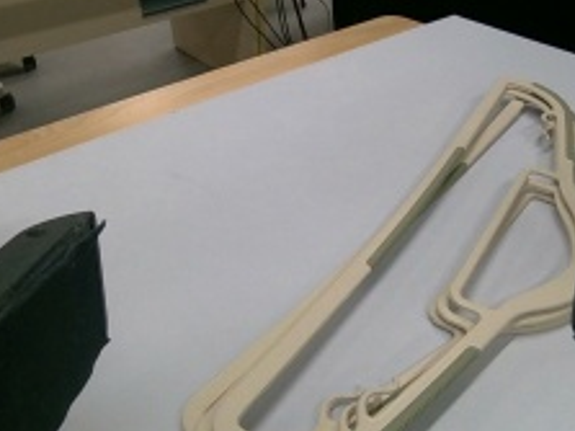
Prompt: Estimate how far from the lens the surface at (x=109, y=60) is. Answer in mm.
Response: The camera is 2125mm from the surface at (x=109, y=60).

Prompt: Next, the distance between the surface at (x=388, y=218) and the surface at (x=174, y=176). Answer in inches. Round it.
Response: Estimated: 6in.

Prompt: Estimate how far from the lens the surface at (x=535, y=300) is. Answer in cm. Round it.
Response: About 31cm from the camera.

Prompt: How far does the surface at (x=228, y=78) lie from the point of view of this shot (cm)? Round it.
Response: The surface at (x=228, y=78) sits about 61cm away.

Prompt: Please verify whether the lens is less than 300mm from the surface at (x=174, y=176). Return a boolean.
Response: False

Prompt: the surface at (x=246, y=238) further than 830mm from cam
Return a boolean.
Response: False

